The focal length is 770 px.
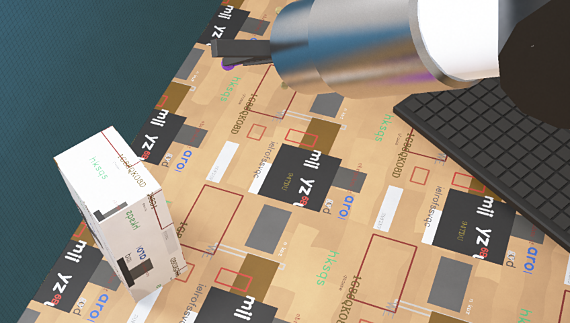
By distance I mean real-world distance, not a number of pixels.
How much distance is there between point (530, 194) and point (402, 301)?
0.194 m

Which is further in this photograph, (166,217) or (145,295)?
(145,295)

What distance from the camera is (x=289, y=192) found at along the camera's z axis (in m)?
0.900

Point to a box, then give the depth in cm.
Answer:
(124, 211), 71.0 cm

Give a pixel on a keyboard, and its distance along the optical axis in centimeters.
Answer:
(500, 149), 89.8 centimeters

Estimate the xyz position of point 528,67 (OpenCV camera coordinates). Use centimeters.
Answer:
(9.4, -3.6, 29.7)

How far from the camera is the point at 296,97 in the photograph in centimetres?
99.0

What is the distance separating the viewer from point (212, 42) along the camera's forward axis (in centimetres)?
43.2

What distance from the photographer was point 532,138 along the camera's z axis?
90.9cm

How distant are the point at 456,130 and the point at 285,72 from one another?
1.709 feet

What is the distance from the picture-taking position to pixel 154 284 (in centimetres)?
82.3

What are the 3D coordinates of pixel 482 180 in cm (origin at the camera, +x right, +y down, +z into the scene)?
(22.8, 2.1, 88.5)

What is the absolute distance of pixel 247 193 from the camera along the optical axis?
903 millimetres

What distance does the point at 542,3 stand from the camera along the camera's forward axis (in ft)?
0.897

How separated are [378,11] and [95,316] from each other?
566 mm

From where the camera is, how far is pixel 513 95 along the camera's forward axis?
0.310 metres

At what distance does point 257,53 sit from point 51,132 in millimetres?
1053

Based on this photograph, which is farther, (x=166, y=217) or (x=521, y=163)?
(x=521, y=163)

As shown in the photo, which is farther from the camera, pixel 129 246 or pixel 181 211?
pixel 181 211
